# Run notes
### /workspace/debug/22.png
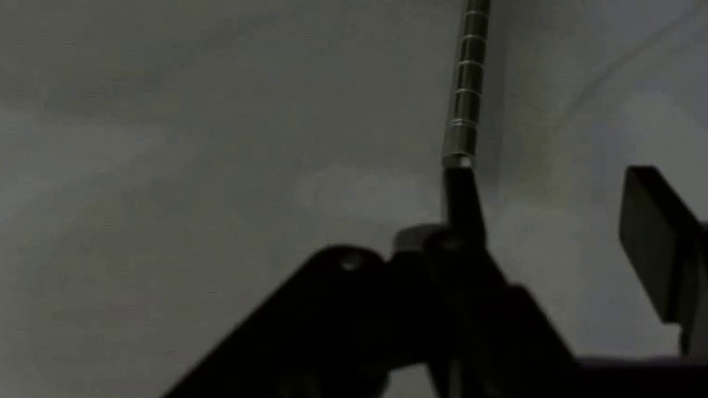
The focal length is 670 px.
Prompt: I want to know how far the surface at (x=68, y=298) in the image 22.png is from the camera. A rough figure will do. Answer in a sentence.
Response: The distance between the camera and the surface at (x=68, y=298) in the image 22.png comes out to 14 in.

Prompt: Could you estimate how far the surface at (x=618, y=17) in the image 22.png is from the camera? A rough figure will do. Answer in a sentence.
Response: Measured from the camera, the surface at (x=618, y=17) in the image 22.png is 20 in away.

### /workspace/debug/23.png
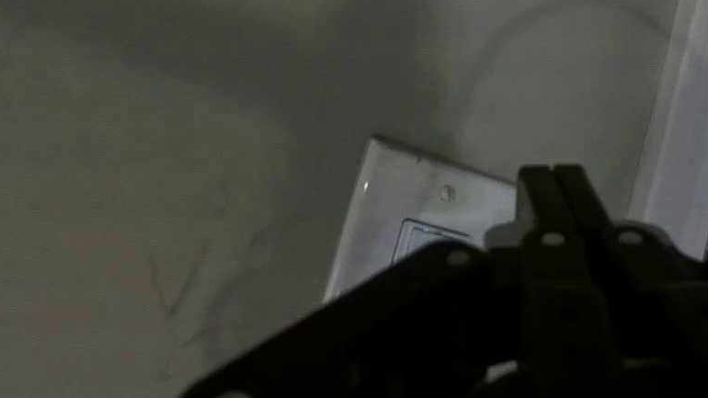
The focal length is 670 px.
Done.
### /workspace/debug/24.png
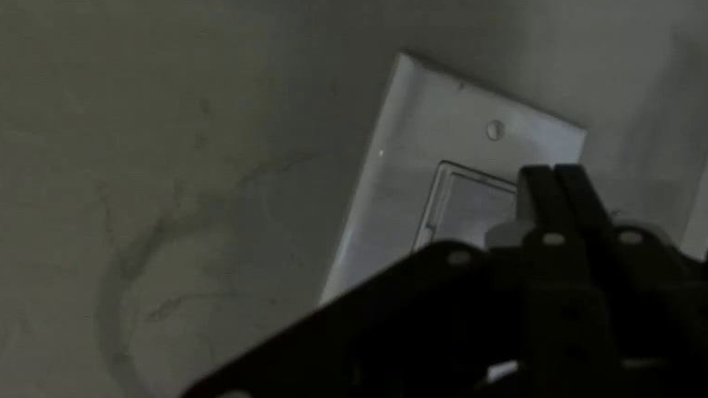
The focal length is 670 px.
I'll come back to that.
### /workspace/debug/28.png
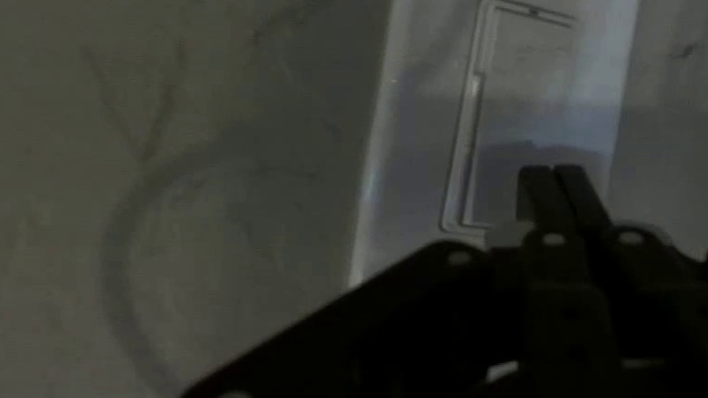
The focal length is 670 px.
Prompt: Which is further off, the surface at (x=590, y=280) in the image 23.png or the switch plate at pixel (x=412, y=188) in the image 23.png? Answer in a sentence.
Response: Checking the surface at (x=590, y=280) in the image 23.png against the switch plate at pixel (x=412, y=188) in the image 23.png, the farther from the camera turns out to be the switch plate at pixel (x=412, y=188) in the image 23.png.

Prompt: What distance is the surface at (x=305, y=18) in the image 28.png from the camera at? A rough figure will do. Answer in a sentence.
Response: The surface at (x=305, y=18) in the image 28.png sits 7 in from the camera.

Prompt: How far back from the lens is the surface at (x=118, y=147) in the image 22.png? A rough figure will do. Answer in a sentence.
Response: The surface at (x=118, y=147) in the image 22.png appears at a camera distance of 15 in.

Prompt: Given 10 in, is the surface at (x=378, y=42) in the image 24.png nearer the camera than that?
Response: yes

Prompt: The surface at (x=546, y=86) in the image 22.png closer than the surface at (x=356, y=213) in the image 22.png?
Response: no

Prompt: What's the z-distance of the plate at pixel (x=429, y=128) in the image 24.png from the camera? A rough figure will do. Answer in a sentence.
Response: From where the picture was taken, the plate at pixel (x=429, y=128) in the image 24.png is about 9 in away.

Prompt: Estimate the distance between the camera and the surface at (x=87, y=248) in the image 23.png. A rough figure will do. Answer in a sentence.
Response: The estimated depth of the surface at (x=87, y=248) in the image 23.png from the camera is 10 in.

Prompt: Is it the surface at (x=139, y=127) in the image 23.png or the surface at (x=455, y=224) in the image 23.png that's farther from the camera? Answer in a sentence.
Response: Depth comparison of the surface at (x=139, y=127) in the image 23.png and the surface at (x=455, y=224) in the image 23.png: the farther is the surface at (x=455, y=224) in the image 23.png.

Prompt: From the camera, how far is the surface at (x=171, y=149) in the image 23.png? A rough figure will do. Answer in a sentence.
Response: The surface at (x=171, y=149) in the image 23.png has a depth from the camera of 10 in.

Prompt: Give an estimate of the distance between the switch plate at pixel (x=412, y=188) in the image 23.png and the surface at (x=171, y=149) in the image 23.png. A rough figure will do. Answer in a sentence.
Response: Taking depth into account, the switch plate at pixel (x=412, y=188) in the image 23.png and the surface at (x=171, y=149) in the image 23.png are 4 in apart.

